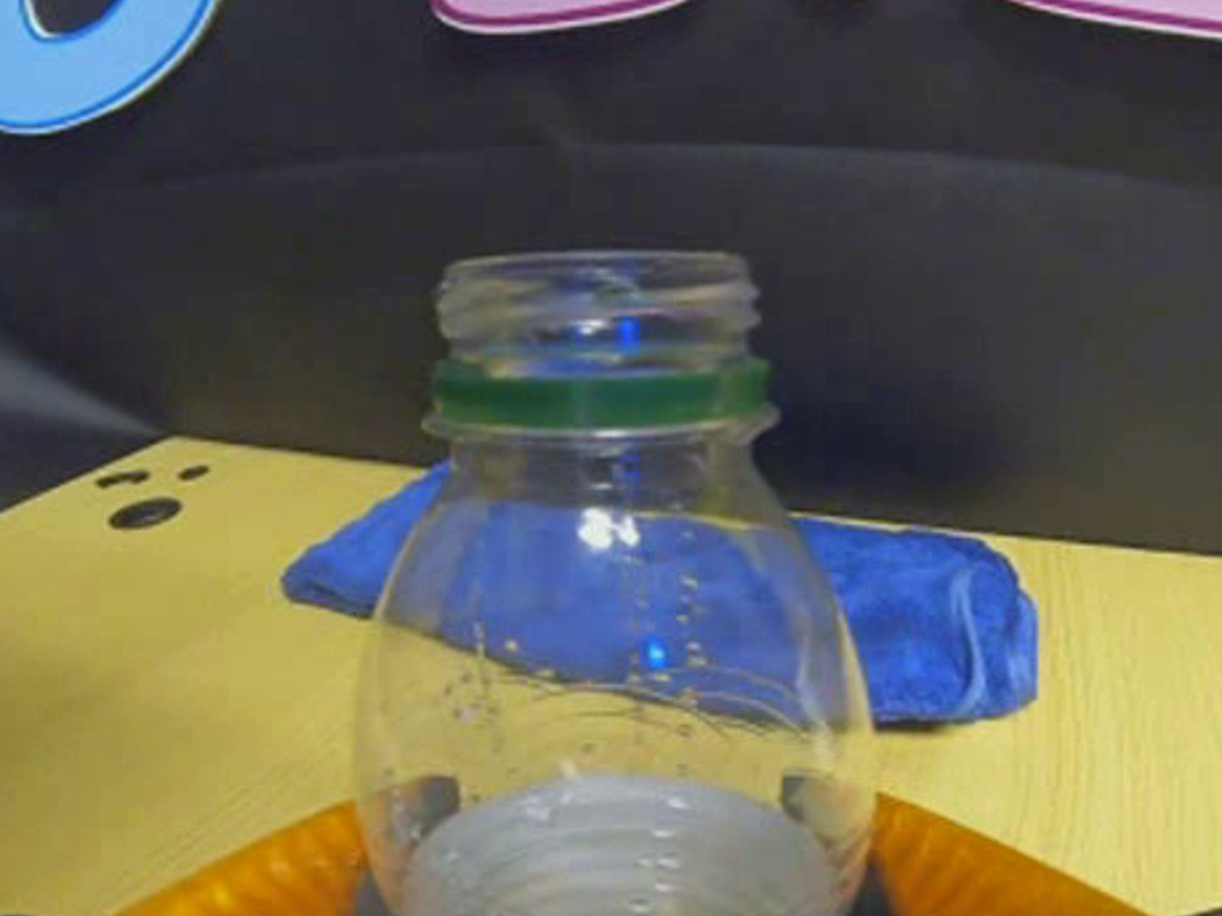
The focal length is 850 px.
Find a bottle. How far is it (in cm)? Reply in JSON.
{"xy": [605, 714], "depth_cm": 8.9}
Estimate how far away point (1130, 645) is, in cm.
32.0
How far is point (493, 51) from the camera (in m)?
0.32
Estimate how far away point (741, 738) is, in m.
0.09
